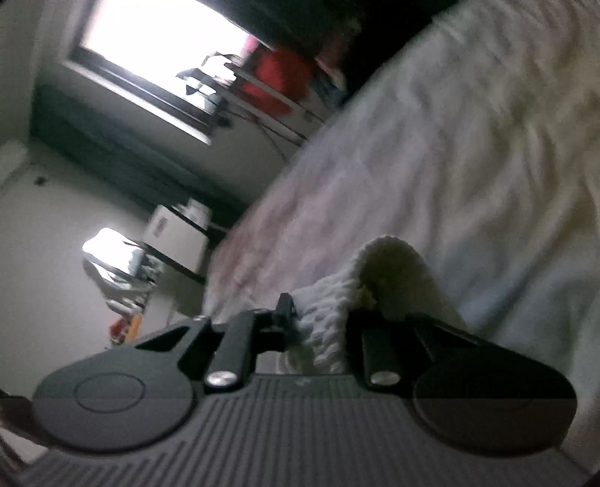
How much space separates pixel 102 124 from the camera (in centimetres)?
149.0

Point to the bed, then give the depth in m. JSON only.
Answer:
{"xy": [338, 180], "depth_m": 0.436}

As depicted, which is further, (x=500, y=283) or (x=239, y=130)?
(x=239, y=130)

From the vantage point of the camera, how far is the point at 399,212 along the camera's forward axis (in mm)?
288

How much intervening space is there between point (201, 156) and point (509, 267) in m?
1.914

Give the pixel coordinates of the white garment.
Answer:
(379, 262)

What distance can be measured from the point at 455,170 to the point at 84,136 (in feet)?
7.476

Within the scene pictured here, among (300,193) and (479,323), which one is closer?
(479,323)

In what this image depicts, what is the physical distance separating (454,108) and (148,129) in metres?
1.941

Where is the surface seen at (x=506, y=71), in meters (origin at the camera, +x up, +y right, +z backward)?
(0.185, 0.225, -0.213)

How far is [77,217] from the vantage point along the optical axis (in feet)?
4.988

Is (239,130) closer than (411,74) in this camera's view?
No

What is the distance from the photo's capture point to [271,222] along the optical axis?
0.580m

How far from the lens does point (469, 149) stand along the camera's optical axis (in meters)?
0.236

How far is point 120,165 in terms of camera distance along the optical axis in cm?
166.6

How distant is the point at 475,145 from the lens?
0.756 feet

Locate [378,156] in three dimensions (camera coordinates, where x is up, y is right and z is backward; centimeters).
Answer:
(11.0, 10.0, -36.9)

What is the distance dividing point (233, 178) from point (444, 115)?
5.749ft

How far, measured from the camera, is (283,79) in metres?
1.084
